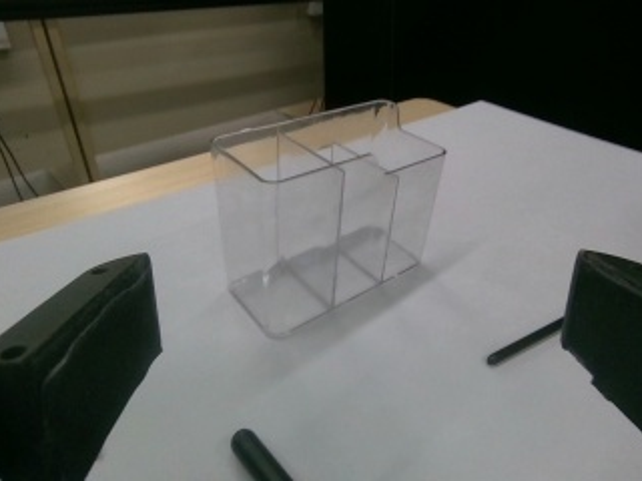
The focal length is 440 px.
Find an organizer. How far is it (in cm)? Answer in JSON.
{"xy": [334, 215], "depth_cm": 22.3}
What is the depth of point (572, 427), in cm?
21.0
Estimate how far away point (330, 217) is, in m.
0.222
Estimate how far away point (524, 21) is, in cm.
100.0
